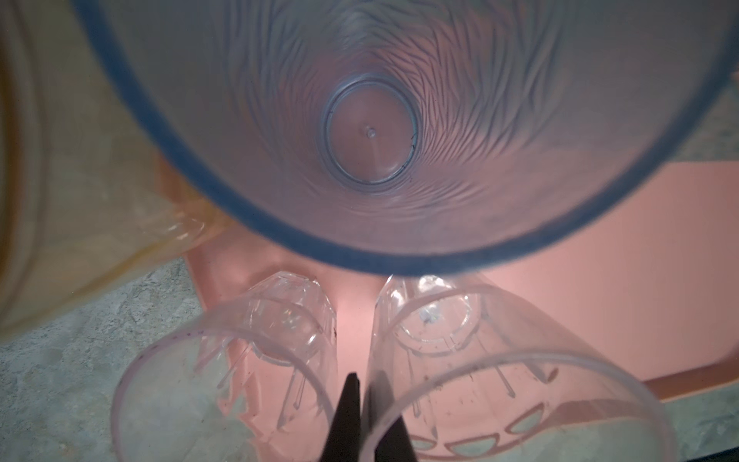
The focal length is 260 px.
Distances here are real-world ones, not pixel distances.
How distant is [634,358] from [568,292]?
0.077m

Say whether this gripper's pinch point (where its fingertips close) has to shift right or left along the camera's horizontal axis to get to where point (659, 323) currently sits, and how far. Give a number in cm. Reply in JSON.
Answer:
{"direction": "right", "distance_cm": 21.9}

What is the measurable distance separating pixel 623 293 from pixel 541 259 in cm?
6.8

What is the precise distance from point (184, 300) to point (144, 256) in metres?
0.038

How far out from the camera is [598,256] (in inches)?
7.19

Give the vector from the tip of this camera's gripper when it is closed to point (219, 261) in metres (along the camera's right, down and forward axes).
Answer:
(-0.100, -0.033, 0.083)

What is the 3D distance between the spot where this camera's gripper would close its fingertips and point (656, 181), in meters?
0.228

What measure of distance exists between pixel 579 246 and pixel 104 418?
373mm

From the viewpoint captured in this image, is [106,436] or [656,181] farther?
[106,436]

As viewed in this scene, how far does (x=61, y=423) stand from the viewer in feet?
0.652

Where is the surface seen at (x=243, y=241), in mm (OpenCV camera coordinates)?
(-82, 4, 177)

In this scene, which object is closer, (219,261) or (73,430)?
(219,261)

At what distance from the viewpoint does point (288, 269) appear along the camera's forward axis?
18.2 centimetres

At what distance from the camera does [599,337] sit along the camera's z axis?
7.61 inches

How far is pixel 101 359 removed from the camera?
190 mm

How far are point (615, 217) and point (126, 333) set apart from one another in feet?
1.161

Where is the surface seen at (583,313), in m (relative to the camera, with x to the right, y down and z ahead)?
(0.161, 0.054, 0.190)

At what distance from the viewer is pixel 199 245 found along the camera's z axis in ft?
0.580

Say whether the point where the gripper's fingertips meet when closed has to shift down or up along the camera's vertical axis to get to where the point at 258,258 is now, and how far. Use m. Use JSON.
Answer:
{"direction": "up", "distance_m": 0.035}

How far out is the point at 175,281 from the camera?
0.182 meters

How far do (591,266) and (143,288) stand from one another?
31.7cm

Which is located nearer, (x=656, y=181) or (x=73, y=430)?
(x=656, y=181)

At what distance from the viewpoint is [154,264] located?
179mm

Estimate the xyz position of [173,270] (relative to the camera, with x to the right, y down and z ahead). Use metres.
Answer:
(-0.133, 0.023, 0.180)

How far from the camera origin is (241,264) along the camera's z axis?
0.180m
